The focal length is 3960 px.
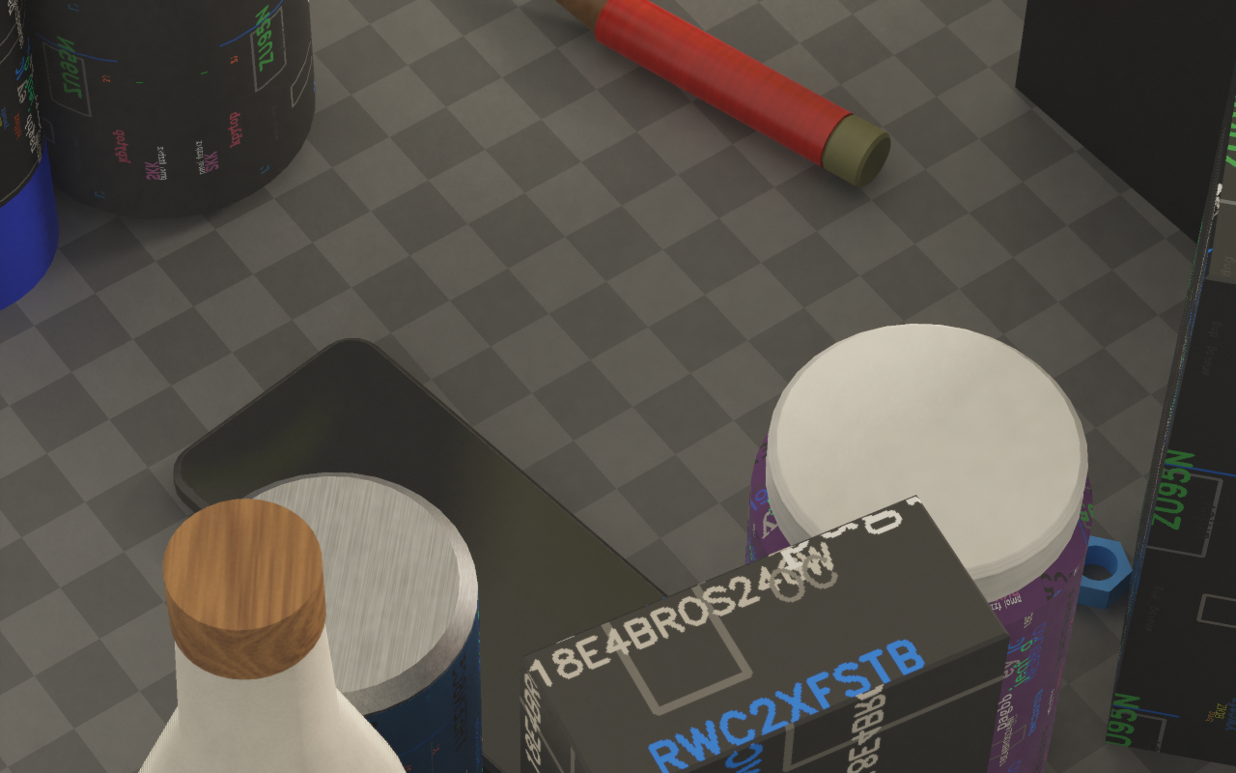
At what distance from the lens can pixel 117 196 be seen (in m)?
1.08

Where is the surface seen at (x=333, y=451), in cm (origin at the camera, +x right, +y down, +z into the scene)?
(-7.4, 1.7, 103.6)

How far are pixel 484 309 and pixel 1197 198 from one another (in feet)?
0.65

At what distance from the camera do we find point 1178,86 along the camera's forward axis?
3.475 feet

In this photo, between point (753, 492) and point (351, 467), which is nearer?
point (753, 492)

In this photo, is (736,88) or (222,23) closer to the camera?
(222,23)

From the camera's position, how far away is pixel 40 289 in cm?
107.7

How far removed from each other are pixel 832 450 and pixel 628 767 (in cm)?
13.0

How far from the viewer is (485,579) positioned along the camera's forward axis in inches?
39.85

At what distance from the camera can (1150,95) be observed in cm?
107.2

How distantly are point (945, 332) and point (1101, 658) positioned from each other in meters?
0.14

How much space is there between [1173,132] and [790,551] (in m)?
0.30

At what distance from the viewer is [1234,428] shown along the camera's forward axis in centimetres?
88.3

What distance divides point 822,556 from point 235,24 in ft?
0.97

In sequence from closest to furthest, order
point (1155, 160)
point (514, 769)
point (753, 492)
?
point (753, 492), point (514, 769), point (1155, 160)

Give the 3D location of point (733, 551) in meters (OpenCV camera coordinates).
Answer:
(0.030, 0.043, 1.028)

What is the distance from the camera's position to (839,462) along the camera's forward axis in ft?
2.89

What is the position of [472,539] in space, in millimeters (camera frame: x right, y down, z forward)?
(-37, 39, 1019)

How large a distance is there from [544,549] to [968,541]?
17.7 centimetres

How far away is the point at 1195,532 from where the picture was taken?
917 mm

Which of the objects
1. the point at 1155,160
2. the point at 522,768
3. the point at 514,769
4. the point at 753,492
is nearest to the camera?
the point at 522,768

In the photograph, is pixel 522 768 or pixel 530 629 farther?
pixel 530 629

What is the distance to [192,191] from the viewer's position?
107.8 centimetres
